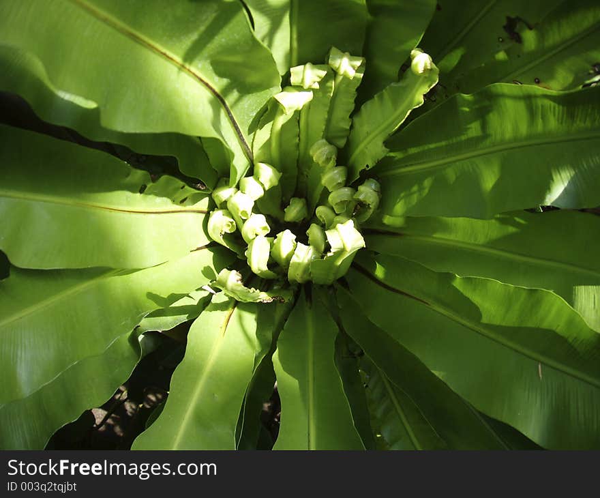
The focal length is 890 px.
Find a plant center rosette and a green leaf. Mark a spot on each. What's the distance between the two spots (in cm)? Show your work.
Plant center rosette: pixel (302, 185), depth ≈ 104.0 cm
Green leaf: pixel (412, 393), depth ≈ 95.8 cm
Gap in the image plane ≈ 25.8 cm
Depth gap = 104.0 − 95.8 = 8.2 cm
Total distance = √(gap in the image plane² + depth gap²) = √(25.8² + 8.2²) = 27.1 cm
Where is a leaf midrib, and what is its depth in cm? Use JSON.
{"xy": [310, 383], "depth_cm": 91.6}
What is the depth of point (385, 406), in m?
0.99
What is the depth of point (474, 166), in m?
0.90
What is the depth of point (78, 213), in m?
0.90
